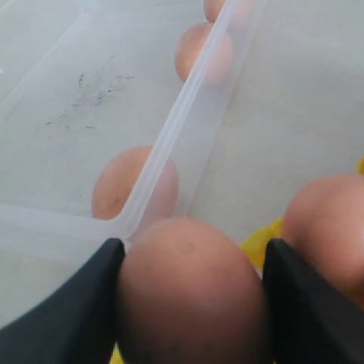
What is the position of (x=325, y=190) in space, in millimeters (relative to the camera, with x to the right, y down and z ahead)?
(48, 3, 124)

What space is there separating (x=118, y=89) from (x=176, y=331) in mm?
274

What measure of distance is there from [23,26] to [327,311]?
39.3cm

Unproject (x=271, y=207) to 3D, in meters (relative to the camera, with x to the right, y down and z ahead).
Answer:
(0.049, 0.014, 0.204)

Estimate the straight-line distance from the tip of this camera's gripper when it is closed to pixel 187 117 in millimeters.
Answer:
107

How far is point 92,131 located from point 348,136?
0.620ft

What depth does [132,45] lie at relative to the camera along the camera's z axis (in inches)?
14.70

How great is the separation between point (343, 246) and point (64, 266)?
0.162 meters

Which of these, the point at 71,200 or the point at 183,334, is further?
the point at 71,200

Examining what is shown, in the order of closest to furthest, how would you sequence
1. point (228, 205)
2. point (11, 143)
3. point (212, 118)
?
point (228, 205) → point (212, 118) → point (11, 143)

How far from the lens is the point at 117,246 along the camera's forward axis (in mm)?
112

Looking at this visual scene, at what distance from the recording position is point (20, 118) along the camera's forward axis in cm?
34.3

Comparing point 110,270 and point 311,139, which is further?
point 311,139

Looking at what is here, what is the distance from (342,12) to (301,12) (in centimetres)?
3.5

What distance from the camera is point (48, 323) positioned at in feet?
0.247

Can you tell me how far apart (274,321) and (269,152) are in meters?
0.140

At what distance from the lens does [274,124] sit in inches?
9.66

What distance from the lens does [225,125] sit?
260mm

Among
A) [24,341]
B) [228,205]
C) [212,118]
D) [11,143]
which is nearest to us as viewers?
[24,341]

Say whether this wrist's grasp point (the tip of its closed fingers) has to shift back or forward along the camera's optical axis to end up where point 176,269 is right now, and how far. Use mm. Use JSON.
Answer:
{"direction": "back", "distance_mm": 30}

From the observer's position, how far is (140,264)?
95 millimetres

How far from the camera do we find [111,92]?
32.8 cm

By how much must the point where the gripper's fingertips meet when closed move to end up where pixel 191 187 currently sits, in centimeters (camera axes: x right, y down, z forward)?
(0.1, -2.3, 10.8)

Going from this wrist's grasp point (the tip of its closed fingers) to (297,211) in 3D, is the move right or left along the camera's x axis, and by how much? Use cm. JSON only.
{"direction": "right", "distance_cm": 3.5}

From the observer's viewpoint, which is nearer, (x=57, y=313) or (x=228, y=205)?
(x=57, y=313)

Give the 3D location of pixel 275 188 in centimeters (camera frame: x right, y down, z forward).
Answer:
(5.3, 0.4, 21.2)

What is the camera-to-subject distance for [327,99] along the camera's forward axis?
246 millimetres
